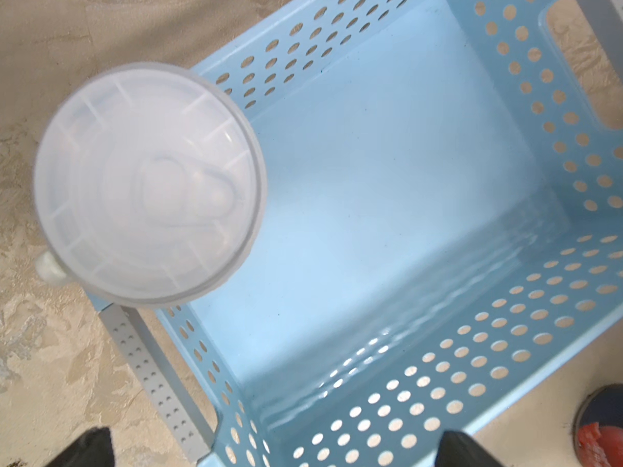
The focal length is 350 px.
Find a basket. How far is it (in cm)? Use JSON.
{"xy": [464, 238], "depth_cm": 25.3}
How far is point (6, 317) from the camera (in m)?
0.230
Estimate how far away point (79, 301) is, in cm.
23.3
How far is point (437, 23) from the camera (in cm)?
24.9
